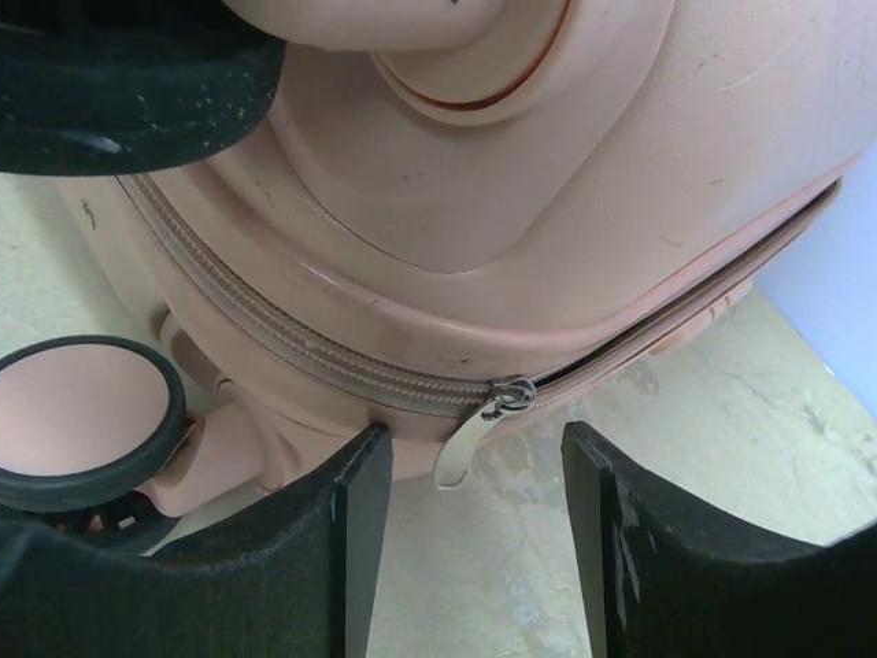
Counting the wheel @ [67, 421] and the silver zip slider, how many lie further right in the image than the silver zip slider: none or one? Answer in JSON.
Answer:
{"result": "none"}
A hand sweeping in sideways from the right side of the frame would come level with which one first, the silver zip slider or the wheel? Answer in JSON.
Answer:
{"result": "the silver zip slider"}
